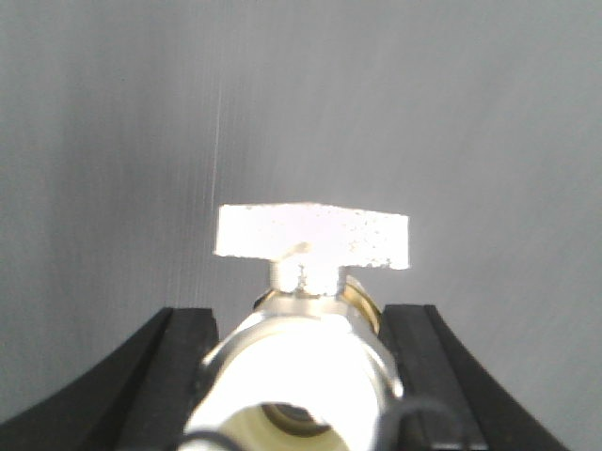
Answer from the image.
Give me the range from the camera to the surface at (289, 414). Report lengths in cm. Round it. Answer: ~10 cm
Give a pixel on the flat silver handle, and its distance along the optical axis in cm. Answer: (312, 235), 11 cm
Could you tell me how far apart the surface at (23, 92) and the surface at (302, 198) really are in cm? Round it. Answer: ~18 cm
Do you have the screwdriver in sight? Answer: No
